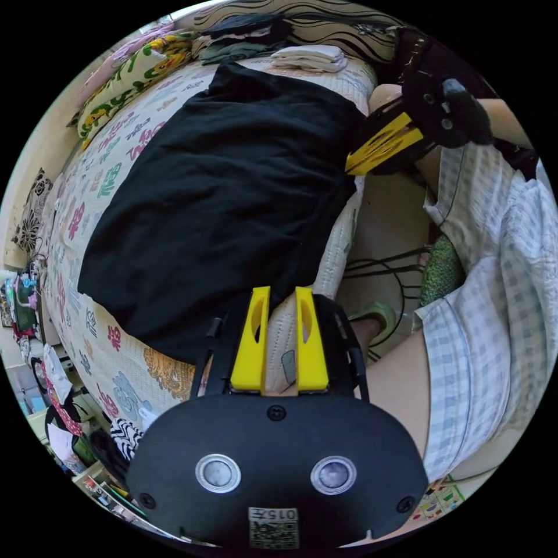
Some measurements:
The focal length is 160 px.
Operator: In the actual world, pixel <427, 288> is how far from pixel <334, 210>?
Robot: Just about 21.3cm.
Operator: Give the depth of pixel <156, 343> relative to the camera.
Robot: Looks like 21.6cm.
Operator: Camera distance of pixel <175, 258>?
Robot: It's 22.8cm away.
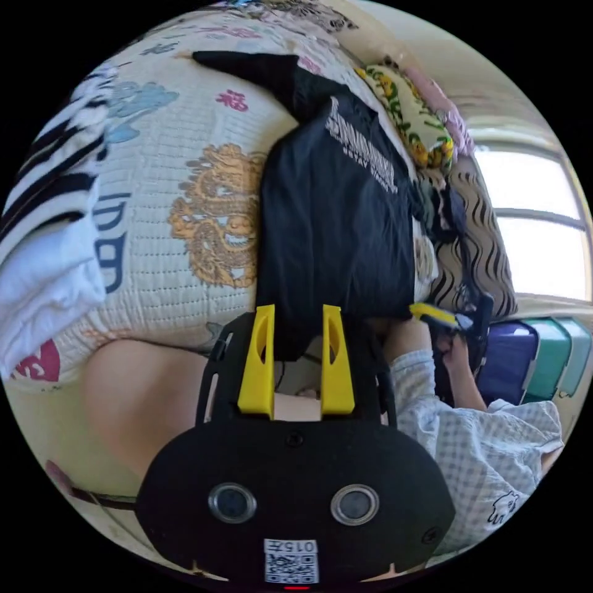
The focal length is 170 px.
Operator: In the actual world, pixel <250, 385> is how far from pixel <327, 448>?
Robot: Just about 4.1cm.
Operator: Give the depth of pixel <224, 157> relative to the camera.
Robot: Looks like 16.4cm.
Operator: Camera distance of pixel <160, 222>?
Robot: It's 12.9cm away.
